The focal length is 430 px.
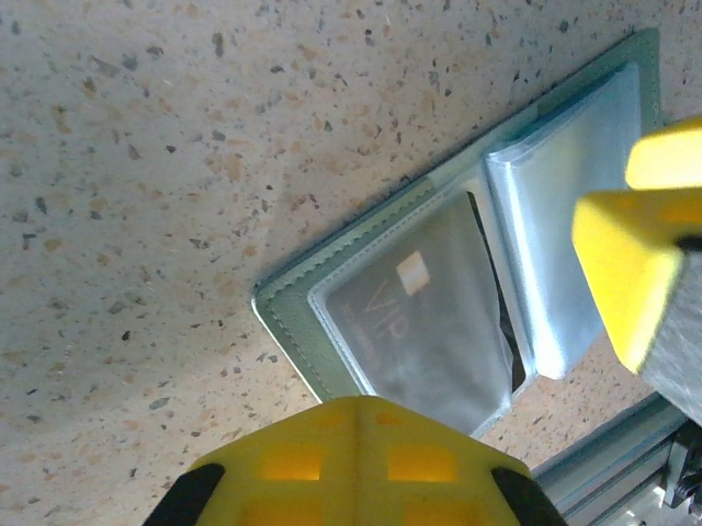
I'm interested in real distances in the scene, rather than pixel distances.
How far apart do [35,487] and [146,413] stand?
1.04 inches

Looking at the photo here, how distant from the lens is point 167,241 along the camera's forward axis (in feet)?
0.303

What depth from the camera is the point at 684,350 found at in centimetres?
8.1

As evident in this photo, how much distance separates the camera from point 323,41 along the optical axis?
9.5cm

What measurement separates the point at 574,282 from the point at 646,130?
6.7 cm

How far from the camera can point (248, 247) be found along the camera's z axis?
102mm

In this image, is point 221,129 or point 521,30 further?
point 521,30

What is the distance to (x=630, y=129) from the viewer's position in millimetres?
150

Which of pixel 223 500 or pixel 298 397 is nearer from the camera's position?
pixel 223 500

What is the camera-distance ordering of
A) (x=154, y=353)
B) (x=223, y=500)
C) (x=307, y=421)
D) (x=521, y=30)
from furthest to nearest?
(x=521, y=30) > (x=154, y=353) > (x=307, y=421) > (x=223, y=500)

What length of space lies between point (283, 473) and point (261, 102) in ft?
0.243

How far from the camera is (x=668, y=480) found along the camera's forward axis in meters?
0.298

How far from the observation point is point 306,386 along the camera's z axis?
0.401 ft

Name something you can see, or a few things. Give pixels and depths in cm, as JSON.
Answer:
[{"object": "dark VIP card", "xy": [410, 312], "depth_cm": 12.6}]

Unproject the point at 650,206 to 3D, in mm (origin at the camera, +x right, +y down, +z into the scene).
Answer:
(63, -12, 89)

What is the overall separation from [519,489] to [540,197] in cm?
9.4

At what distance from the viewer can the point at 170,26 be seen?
0.081 meters

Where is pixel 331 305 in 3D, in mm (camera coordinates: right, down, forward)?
(-5, 11, 115)
